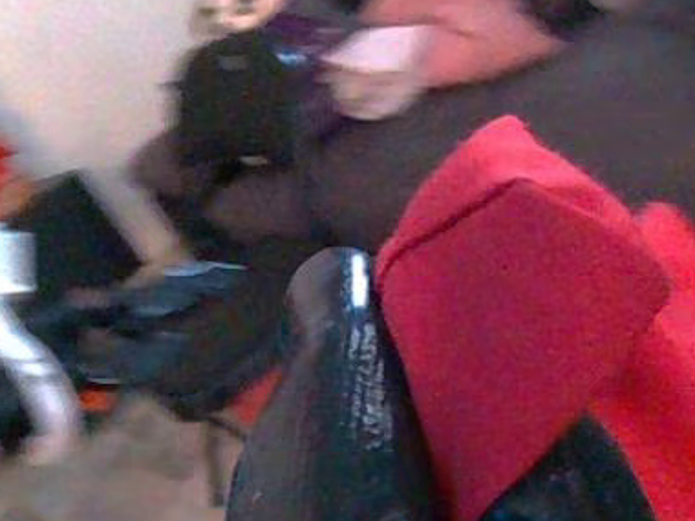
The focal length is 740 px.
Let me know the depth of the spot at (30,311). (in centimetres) approximately 37.9 cm
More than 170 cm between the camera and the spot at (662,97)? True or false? false
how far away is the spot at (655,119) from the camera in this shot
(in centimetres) approximately 95.4 cm
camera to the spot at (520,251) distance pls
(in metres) approximately 0.061 m
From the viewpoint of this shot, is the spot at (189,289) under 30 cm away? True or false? false
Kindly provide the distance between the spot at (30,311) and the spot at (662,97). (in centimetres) approximately 84.4 cm
